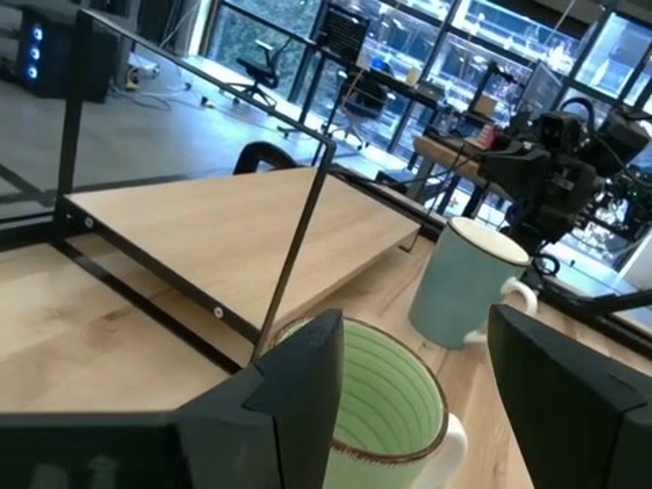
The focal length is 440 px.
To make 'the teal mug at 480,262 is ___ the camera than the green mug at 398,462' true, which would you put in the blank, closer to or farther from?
farther from
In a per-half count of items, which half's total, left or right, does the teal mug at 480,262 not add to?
left
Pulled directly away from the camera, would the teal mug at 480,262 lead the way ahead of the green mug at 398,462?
yes
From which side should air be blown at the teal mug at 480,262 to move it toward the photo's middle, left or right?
right
